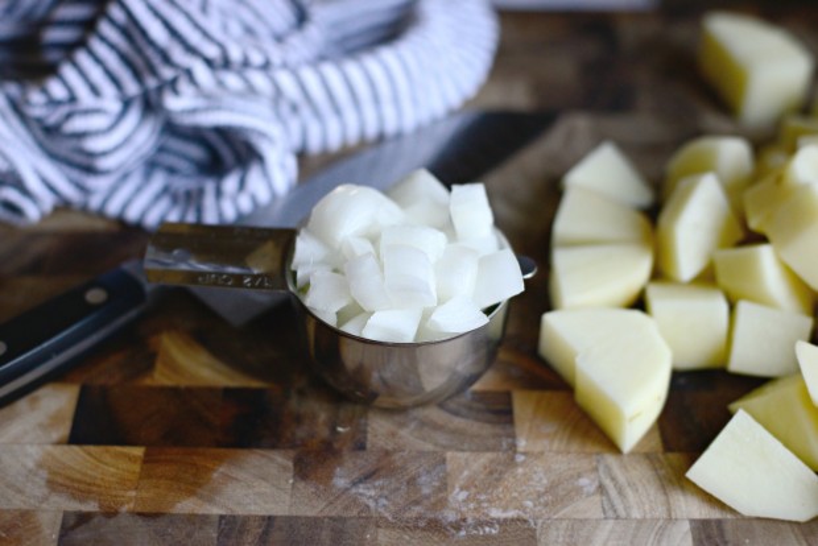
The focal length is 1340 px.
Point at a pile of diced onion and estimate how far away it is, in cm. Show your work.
Pixel: (405, 260)
Endpoints: (292, 260), (516, 260)
Apparent size = 516 - 292 = 224 px
Actual size ≈ 7.1 cm
Depth = focal length × actual size / apparent size = 1340 × 7.1 / 224 = 42.5 cm
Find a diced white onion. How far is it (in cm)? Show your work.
Pixel: (498, 278)
Endpoints: (482, 307), (511, 251)
Apparent size = √((511 - 482)² + (307 - 251)²) = 63 px
Actual size ≈ 2.0 cm
Depth = focal length × actual size / apparent size = 1340 × 2.0 / 63 = 42.5 cm
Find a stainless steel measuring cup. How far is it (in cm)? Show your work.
Pixel: (326, 340)
Endpoints: (152, 238), (474, 380)
Apparent size = √((474 - 152)² + (380 - 238)²) = 352 px
Actual size ≈ 11.5 cm
Depth = focal length × actual size / apparent size = 1340 × 11.5 / 352 = 43.8 cm
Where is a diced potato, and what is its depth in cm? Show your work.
Pixel: (610, 367)
Endpoints: (566, 310), (653, 422)
Apparent size = √((653 - 566)² + (422 - 310)²) = 142 px
Actual size ≈ 4.7 cm
Depth = focal length × actual size / apparent size = 1340 × 4.7 / 142 = 44.4 cm
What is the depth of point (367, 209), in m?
0.434
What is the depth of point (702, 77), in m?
0.579
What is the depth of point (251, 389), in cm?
45.7
